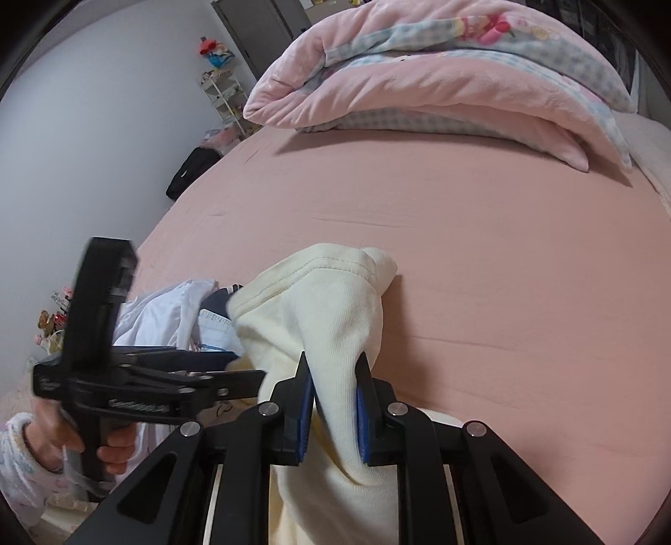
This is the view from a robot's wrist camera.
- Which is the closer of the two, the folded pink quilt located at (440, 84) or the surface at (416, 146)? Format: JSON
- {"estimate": "folded pink quilt located at (440, 84)"}
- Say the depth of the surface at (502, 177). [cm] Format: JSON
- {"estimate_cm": 32.0}
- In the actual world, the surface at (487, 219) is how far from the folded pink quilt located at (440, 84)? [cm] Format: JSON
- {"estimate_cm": 26.7}
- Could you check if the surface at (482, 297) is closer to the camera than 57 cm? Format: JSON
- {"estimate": true}
